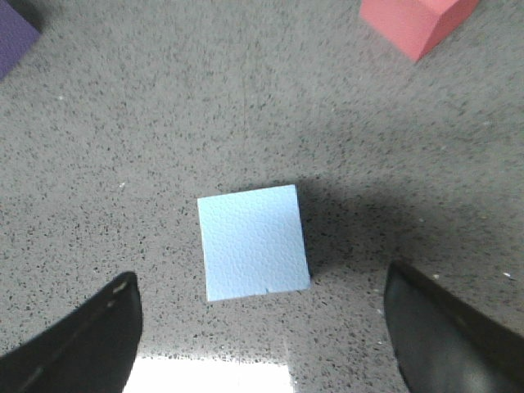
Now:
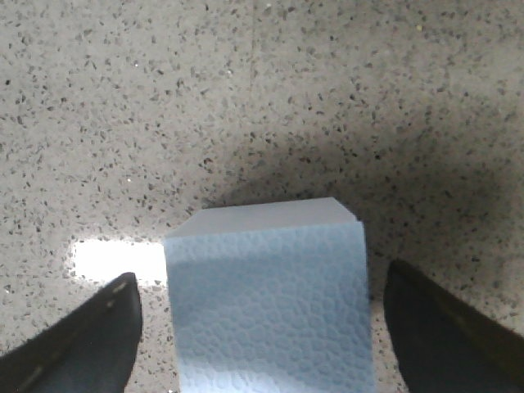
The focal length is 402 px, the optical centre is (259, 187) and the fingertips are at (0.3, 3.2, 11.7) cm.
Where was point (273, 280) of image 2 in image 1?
[252, 216]
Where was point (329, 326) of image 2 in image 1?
[281, 237]
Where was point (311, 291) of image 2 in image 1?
[271, 220]
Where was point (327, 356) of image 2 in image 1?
[281, 253]
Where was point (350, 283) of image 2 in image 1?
[290, 215]
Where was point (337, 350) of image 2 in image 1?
[286, 249]
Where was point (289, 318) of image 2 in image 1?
[261, 234]
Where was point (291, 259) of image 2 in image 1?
[261, 206]
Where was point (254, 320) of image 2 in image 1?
[243, 236]
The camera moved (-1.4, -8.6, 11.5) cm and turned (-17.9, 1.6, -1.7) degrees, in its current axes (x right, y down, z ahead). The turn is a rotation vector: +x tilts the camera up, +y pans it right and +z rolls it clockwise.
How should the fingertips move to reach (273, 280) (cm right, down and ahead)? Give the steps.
Same point in image 1: (252, 216)
Lens distortion: small
Corrected for the turn = (252, 216) rotated by (17.9, -1.6, 1.7) degrees = (241, 88)
Disparity in y = 88 − 280 = -192 px
Pixels from centre = 88 − 187 = -99 px
Depth = (focal length × move down − pixels from centre × move ahead) / disparity = (402 × (-8.6) − (-99) × 11.5) / (-192) = (-3457.2 − (-1138.5)) / (-192) = -2318.7 / (-192) = 12.1 cm
Right of the camera = (x − centre x) × depth / focal length = (273 − 259) × 12.1 / 402 = 0.4 cm
Down from the camera = (y − centre y) × depth / focal length = (280 − 187) × 12.1 / 402 = 2.8 cm
Offset = (right, down, depth) − fingertips = (0.4, 2.8, 12.1) − (0.3, 3.2, 11.7) = (0.1, -0.4, 0.4) cm
Between the fingers? maybe
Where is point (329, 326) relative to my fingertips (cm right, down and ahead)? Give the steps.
Same point in image 1: (281, 237)
Lens distortion: small
Corrected for the turn = (281, 237) rotated by (17.9, -1.6, 1.7) degrees = (270, 111)
Disparity in y = 111 − 326 = -215 px
Pixels from centre = 111 − 187 = -76 px
Depth = (focal length × move down − pixels from centre × move ahead) / disparity = (402 × (-8.6) − (-76) × 11.5) / (-215) = (-3457.2 − (-874)) / (-215) = -2583.2 / (-215) = 12.0 cm
Right of the camera = (x − centre x) × depth / focal length = (329 − 259) × 12.0 / 402 = 2.1 cm
Down from the camera = (y − centre y) × depth / focal length = (326 − 187) × 12.0 / 402 = 4.1 cm
Offset = (right, down, depth) − fingertips = (2.1, 4.1, 12.0) − (0.3, 3.2, 11.7) = (1.8, 0.9, 0.3) cm
Between the fingers? maybe
